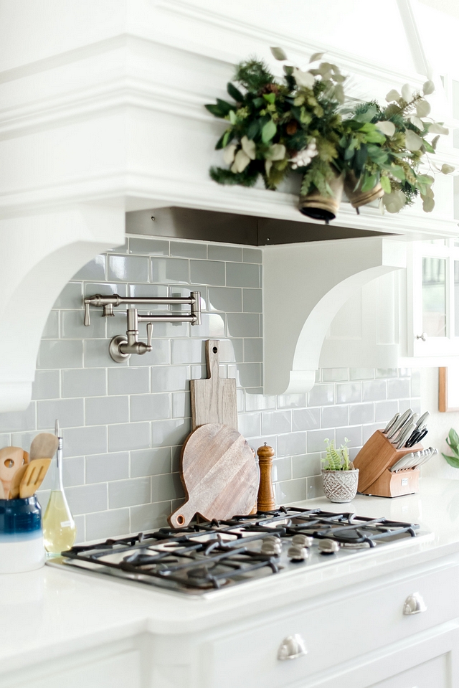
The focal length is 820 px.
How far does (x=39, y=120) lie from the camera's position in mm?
1723

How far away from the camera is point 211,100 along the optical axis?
5.58 ft

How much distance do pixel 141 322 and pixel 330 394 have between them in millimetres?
913

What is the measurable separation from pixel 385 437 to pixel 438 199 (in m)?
0.91

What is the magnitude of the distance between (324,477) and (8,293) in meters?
1.41

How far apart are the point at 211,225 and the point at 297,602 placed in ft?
3.70

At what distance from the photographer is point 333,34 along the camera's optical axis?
2.05 meters

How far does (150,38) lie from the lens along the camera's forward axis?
160 centimetres

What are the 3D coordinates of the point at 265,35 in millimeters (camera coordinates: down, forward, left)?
(-697, 1856, -80)

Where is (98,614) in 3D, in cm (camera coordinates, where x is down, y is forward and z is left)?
(54, 163, 26)

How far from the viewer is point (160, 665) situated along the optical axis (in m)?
1.66

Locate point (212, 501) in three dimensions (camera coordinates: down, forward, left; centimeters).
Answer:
(46, 243, 5)

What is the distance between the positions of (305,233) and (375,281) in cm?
39

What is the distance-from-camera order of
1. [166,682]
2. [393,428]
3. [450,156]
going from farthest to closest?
[393,428] > [450,156] > [166,682]

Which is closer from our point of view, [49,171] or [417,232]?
[49,171]

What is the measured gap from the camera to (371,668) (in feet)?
6.63

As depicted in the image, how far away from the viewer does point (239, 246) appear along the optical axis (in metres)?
2.63

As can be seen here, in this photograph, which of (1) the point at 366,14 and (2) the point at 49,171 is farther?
(1) the point at 366,14

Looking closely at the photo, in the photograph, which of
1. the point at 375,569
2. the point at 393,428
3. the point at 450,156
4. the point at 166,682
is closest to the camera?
the point at 166,682

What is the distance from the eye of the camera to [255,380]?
2.70m

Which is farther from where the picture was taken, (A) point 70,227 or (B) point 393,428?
(B) point 393,428

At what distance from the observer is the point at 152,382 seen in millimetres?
2393

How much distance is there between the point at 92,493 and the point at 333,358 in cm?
97
